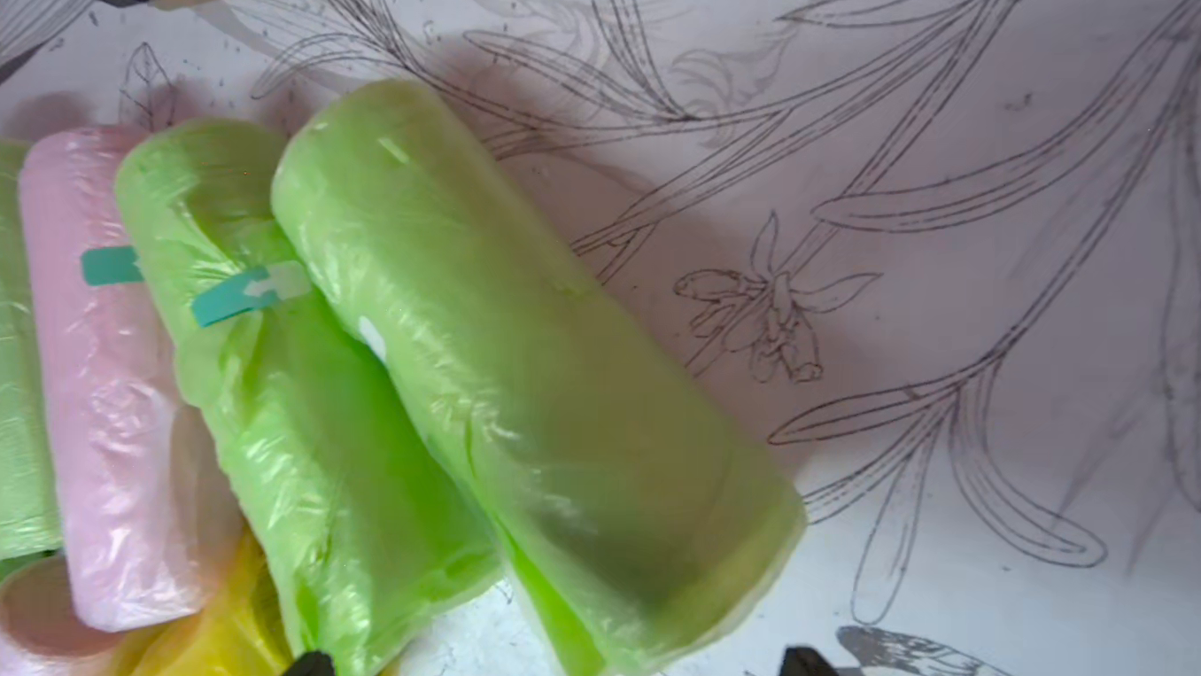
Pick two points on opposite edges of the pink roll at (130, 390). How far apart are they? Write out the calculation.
Actual size ≈ 13.8 cm
Edges: (92, 128), (165, 620)
Size in pixels = sqrt((165 - 92)^2 + (620 - 128)^2) = 497 px
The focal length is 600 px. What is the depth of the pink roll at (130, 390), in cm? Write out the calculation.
Distance = focal length * actual size / size in pixels = 600 * 13.8 / 497 = 16.7 cm
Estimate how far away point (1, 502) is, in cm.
19.5
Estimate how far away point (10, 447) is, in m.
0.195
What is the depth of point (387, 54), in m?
0.185
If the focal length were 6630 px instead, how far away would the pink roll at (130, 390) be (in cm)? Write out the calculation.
Distance = focal length * actual size / size in pixels = 6630 * 13.8 / 497 = 184.1 cm
